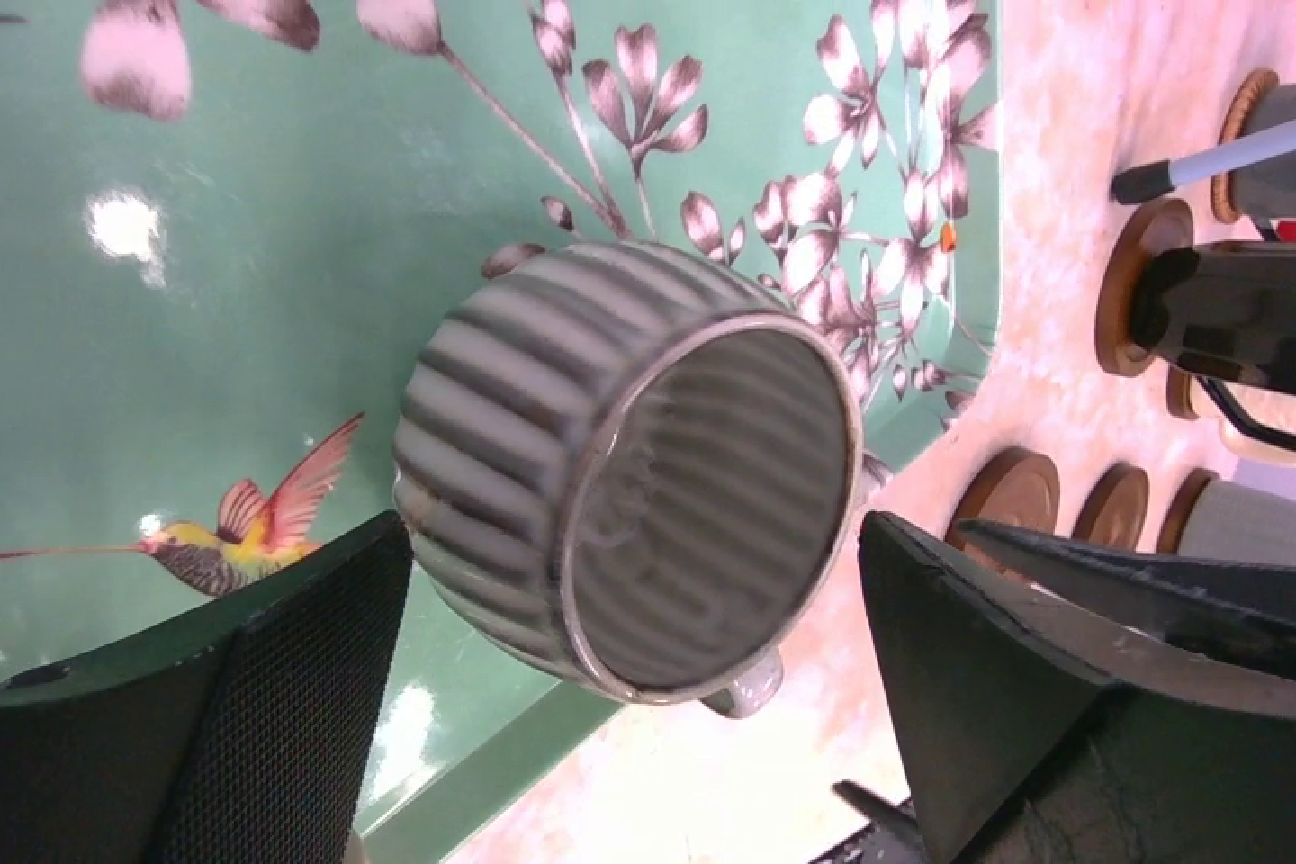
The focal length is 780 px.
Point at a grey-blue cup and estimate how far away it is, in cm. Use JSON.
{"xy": [571, 427], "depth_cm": 13.5}
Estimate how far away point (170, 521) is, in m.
0.16
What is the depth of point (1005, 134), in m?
0.34
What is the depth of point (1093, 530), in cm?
52.1
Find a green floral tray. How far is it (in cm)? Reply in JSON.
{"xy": [193, 206], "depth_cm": 15.2}
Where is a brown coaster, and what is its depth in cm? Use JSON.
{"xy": [1158, 229], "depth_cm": 45.2}
